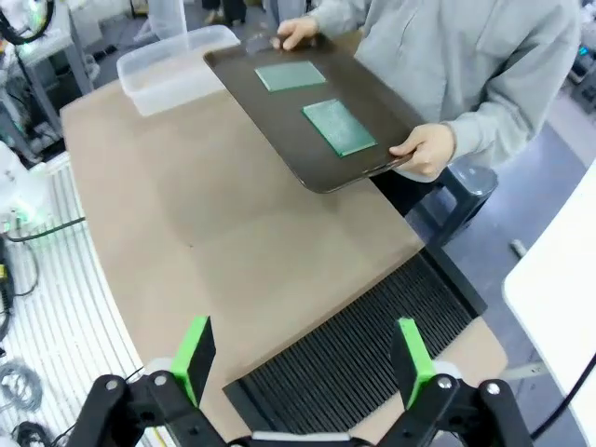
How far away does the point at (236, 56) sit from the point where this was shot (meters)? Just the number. 0.608
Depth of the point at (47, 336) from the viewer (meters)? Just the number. 0.624
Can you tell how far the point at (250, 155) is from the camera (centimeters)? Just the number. 73.2
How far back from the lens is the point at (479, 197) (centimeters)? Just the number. 134.8
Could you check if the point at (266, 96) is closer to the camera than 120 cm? yes
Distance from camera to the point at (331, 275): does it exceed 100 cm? no
